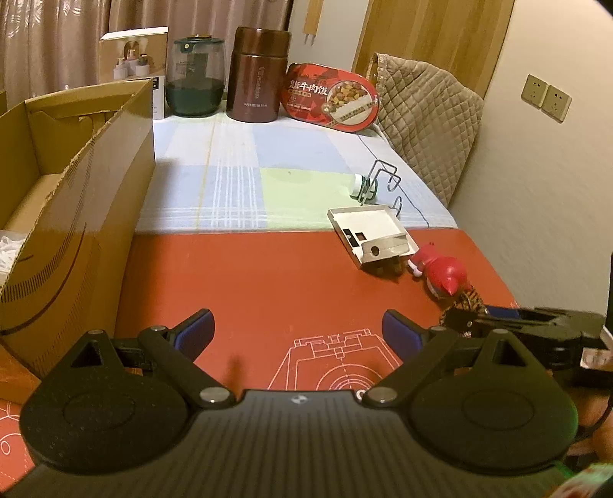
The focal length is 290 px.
[INFO] depth at the point at <164, 252>: 259 mm
[INFO] the point at <152, 339> distance from lens: 87 mm
[INFO] depth to the point at <65, 330>: 107 mm
